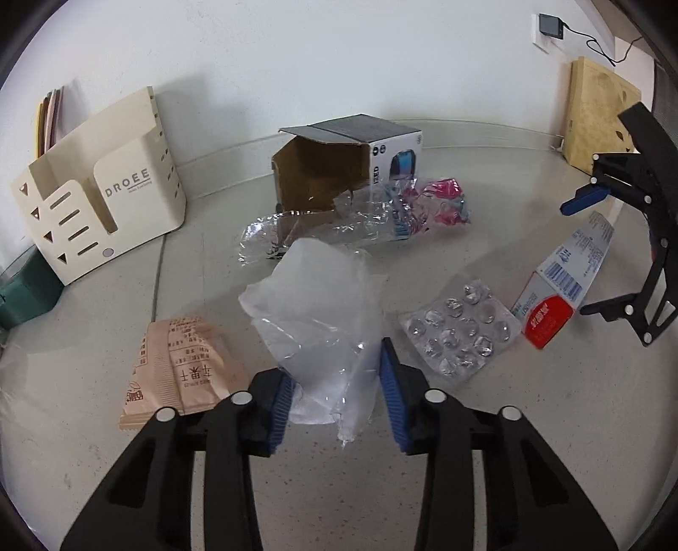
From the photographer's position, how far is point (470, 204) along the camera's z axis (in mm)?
263

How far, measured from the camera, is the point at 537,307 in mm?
133

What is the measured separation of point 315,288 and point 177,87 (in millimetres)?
313

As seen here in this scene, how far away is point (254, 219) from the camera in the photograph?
0.256 m

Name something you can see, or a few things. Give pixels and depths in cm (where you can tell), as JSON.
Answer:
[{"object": "paper packet", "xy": [182, 369], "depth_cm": 10.5}, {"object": "crumpled plastic bag", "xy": [318, 322], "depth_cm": 9.5}, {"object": "clear wrapper", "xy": [360, 221]}, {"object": "open box", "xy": [339, 165], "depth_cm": 19.0}, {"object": "file holder", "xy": [106, 187]}, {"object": "blister pack", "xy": [462, 331], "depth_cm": 15.8}]

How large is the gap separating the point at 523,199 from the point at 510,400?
29.0 centimetres

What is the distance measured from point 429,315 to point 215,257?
0.609ft

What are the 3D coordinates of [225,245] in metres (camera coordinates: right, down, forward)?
(-0.107, -0.035, 0.229)

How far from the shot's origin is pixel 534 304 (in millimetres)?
135

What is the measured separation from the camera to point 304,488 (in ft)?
0.328

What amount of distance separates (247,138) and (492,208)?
1.048 ft

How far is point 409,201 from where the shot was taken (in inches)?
8.26

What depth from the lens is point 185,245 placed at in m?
0.235

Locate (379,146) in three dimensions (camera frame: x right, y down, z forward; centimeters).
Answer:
(3.2, -10.6, 18.4)

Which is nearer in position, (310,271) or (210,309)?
(310,271)

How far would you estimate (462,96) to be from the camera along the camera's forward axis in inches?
13.61

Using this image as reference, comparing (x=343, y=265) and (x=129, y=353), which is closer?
(x=343, y=265)

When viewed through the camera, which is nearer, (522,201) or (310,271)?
(310,271)
